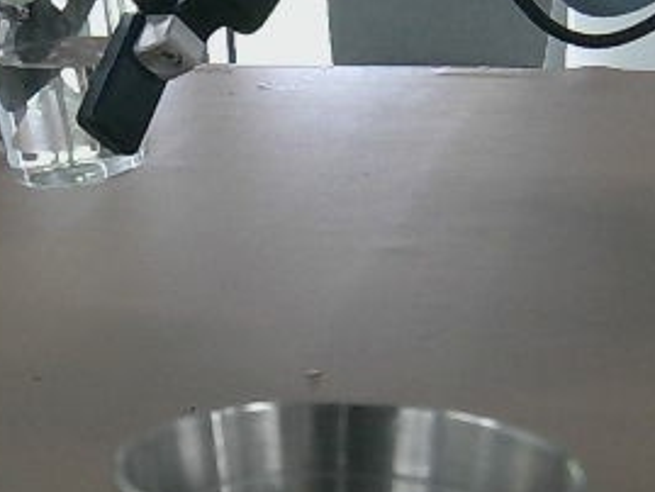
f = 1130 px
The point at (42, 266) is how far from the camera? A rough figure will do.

around 75 centimetres

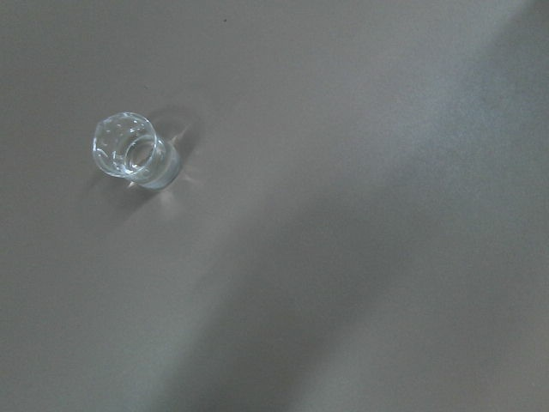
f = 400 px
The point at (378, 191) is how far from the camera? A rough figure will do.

around 33 centimetres

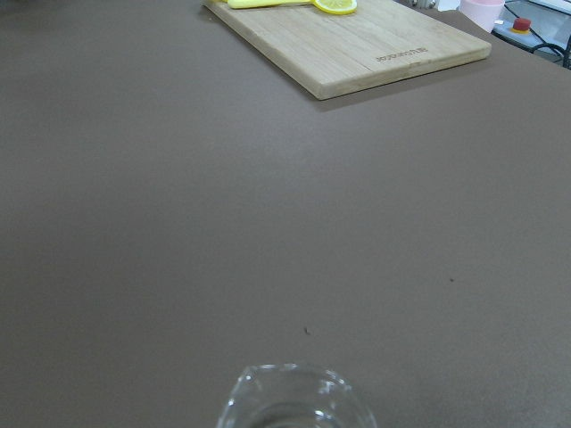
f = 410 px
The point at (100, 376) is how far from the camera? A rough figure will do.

around 20 centimetres

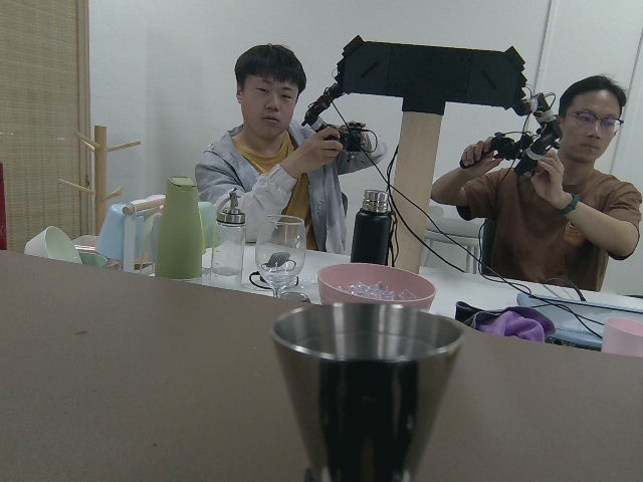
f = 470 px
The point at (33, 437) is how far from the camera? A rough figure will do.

around 32 centimetres

